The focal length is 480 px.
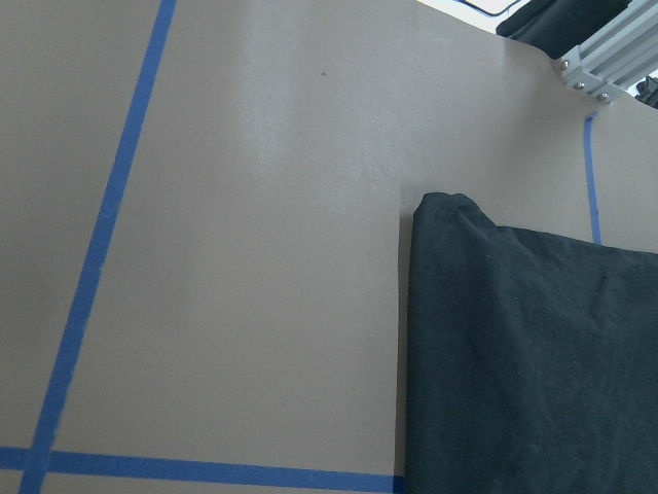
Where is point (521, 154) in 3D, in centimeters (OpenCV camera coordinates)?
(17.3, -8.5, 43.0)

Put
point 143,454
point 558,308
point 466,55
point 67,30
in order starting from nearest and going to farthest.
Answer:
point 143,454
point 67,30
point 558,308
point 466,55

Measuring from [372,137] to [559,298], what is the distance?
0.659 ft

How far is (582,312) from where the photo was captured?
1.292ft

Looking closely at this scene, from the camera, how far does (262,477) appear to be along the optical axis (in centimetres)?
26.9

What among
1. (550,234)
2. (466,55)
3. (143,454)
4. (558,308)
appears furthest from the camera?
(466,55)

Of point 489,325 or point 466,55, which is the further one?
point 466,55

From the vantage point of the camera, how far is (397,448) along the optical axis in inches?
12.01

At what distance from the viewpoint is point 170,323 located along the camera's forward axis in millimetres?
274

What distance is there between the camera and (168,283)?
11.05 inches

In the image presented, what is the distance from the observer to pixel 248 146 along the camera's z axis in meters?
0.327

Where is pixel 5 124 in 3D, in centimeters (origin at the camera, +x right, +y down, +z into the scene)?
(-18.5, -7.2, 27.2)

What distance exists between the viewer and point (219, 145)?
0.319 m

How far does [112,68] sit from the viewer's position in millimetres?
306

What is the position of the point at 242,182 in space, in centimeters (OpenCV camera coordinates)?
(-5.8, -4.4, 31.7)

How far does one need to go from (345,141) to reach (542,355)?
22.0 cm

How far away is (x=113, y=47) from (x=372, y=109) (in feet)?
0.619

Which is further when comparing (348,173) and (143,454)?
(348,173)

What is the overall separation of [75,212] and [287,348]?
0.146 meters

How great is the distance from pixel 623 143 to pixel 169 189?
45.6cm

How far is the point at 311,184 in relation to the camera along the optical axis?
338 mm

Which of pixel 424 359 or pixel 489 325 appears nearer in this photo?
pixel 424 359

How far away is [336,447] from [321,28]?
0.311 m
